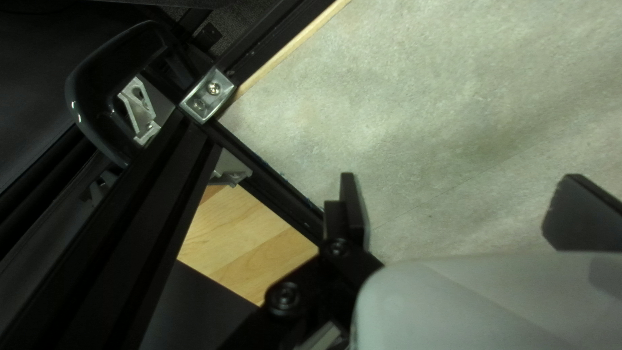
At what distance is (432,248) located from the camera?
1.103 feet

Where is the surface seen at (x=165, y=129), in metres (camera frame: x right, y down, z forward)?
(-0.085, -0.027, 0.202)

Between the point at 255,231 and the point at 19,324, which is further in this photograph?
the point at 255,231

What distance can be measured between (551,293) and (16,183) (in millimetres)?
612

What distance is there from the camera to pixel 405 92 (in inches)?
9.24

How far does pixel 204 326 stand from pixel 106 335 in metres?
0.48

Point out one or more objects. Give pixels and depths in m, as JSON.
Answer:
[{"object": "black frame rail", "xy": [123, 214], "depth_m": 0.155}]

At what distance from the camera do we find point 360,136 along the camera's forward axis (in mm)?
257

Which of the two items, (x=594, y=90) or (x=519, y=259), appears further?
(x=594, y=90)

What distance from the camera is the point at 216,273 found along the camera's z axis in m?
0.36

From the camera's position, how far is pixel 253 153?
265mm

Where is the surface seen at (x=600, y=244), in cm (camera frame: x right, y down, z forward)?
(10.2, 2.4, 12.2)

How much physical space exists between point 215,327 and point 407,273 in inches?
22.53

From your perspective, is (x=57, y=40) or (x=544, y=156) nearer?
(x=544, y=156)

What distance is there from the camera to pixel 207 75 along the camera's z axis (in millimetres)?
224

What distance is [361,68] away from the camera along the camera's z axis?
0.23 metres

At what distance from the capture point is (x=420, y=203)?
0.979 ft

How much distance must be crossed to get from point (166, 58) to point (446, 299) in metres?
0.34
